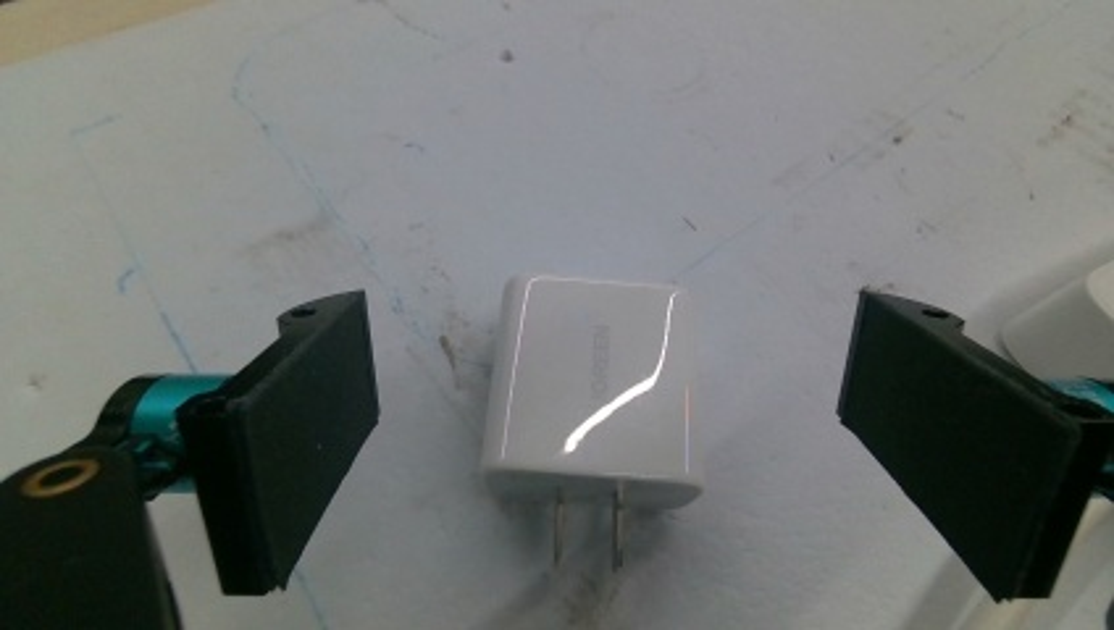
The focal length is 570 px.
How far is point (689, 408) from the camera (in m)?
0.124
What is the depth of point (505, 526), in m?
0.136
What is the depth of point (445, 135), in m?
0.199
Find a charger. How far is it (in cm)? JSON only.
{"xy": [589, 439], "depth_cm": 11.8}
